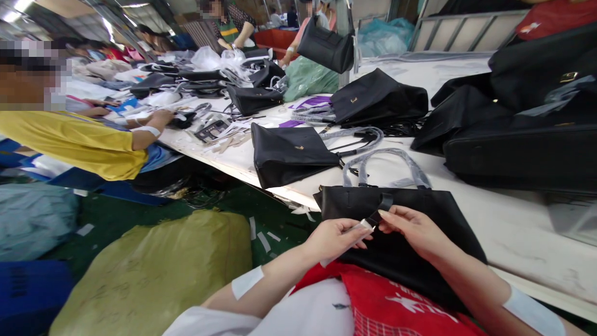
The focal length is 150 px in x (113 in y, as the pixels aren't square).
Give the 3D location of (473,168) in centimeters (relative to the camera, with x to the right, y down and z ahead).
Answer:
(43.7, 0.1, 33.8)

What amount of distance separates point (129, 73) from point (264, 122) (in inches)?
102.16

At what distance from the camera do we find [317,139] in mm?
591

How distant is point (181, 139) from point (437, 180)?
1126mm

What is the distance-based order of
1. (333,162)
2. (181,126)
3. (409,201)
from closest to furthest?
(409,201), (333,162), (181,126)

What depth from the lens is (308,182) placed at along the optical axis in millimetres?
486

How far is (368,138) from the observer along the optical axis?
1.921 feet

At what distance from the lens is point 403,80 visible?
881mm

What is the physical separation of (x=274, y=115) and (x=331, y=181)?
2.086 ft

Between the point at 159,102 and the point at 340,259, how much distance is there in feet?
5.701

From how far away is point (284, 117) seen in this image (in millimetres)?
827

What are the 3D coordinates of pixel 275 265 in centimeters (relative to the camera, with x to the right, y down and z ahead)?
(-3.9, 22.9, 27.2)

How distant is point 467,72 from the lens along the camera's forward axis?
73.8cm

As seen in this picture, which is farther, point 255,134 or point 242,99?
point 242,99

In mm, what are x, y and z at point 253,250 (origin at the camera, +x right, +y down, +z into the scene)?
(-296, 736, 1045)

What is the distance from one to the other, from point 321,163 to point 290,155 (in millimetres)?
102

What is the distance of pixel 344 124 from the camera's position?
0.648 meters

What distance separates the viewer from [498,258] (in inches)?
10.47

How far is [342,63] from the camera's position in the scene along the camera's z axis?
0.672 meters

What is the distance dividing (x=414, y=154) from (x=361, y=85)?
472 mm

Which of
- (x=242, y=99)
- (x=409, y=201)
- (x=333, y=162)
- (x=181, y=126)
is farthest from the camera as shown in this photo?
(x=181, y=126)

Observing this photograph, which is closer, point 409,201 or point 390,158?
point 409,201
